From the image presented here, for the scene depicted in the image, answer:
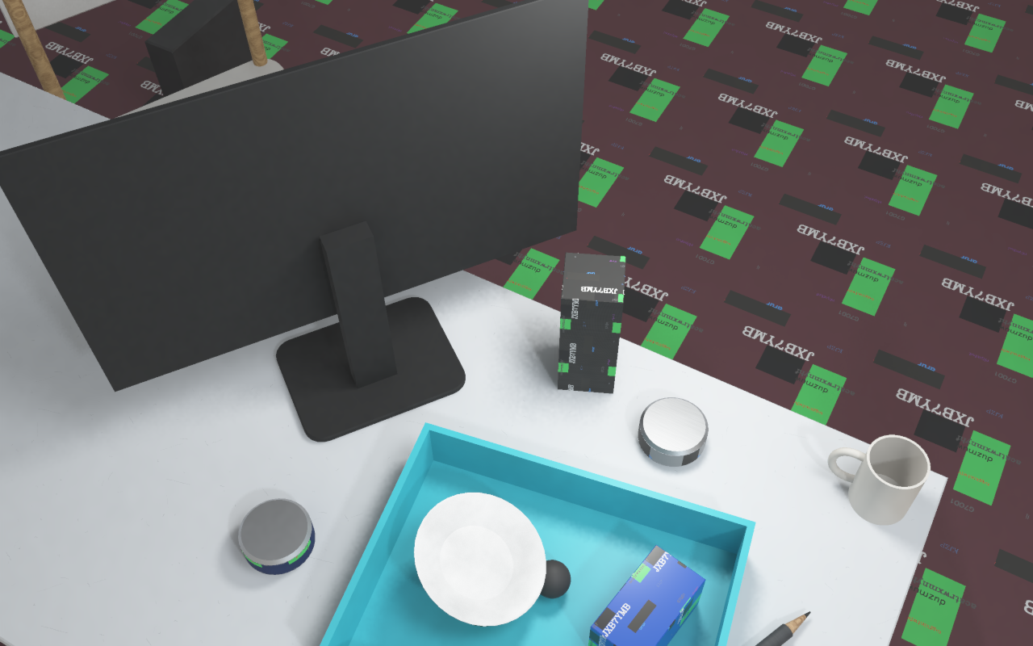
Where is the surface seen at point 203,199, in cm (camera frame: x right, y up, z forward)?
(-31.6, 12.4, 108.0)

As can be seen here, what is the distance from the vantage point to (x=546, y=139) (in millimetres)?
1229

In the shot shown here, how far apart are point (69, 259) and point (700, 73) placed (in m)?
2.027

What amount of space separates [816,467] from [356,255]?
0.619 metres

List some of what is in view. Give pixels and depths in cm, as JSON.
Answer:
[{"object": "monitor", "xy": [315, 207], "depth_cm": 115.4}]

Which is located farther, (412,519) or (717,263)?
(717,263)

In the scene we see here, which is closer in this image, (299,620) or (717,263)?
(299,620)

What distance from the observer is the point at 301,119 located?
3.466 feet

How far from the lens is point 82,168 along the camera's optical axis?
99.1 cm

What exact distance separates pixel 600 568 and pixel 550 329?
353 millimetres

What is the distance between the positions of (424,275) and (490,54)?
32.1cm

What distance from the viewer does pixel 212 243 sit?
1129 mm

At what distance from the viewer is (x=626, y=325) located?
2.281 meters

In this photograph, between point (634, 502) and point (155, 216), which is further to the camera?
point (634, 502)

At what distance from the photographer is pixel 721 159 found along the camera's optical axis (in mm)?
2581

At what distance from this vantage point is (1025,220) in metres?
2.453

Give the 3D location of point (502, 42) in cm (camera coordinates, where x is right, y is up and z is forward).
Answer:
(-1.4, 28.7, 109.3)

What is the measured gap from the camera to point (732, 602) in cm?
113.9
